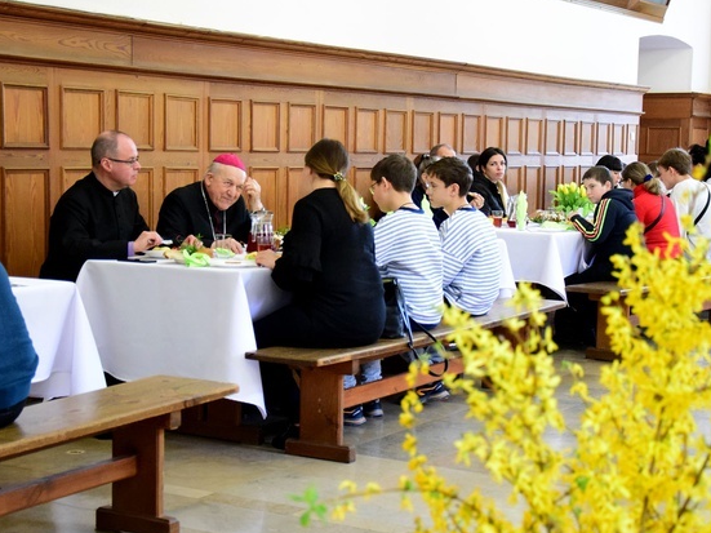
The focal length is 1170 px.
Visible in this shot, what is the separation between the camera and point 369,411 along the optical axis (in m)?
6.03

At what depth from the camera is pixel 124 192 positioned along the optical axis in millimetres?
6381

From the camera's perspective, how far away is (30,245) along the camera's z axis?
7164 mm

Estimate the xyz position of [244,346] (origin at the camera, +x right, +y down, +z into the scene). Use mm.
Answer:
(-493, 355, 5219)

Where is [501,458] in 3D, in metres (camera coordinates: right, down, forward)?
(0.18, 0.23, 1.42)

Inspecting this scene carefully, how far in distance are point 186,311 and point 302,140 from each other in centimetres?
411

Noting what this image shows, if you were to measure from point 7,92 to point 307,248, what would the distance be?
2.75m

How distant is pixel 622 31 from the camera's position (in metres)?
13.7

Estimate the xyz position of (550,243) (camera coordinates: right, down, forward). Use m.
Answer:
(1.28, -0.15, 7.69)

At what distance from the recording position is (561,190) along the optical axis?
953 centimetres

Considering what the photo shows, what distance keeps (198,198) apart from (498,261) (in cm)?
170

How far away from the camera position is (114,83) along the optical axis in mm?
7624

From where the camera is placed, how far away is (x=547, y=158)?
41.4 feet

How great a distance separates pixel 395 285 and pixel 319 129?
4.04 metres

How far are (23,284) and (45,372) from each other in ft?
1.20

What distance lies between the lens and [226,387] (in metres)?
4.31

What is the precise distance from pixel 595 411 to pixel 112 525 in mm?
2976

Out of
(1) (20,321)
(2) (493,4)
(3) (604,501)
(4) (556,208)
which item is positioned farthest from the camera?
(2) (493,4)

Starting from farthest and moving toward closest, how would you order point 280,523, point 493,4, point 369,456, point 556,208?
point 493,4 > point 556,208 > point 369,456 > point 280,523

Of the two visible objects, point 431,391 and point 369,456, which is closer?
point 369,456

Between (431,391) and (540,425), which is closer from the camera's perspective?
(540,425)

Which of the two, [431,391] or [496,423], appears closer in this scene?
[496,423]

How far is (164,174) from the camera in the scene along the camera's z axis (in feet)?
26.5
